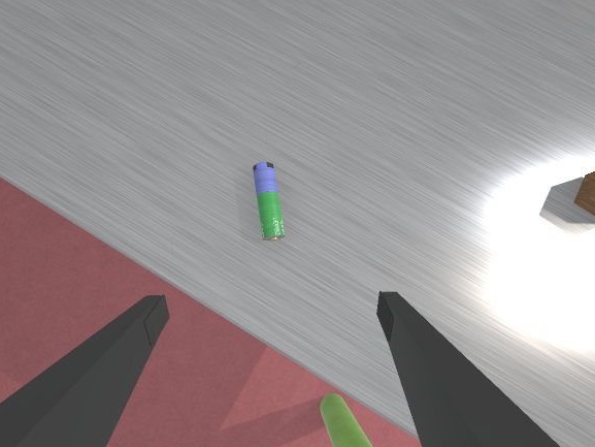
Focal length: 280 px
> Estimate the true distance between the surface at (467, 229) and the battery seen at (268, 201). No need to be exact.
140mm.
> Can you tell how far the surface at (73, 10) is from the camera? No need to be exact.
223mm.
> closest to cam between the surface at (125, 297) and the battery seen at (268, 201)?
The battery seen at (268, 201).
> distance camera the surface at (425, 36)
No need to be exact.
238mm.
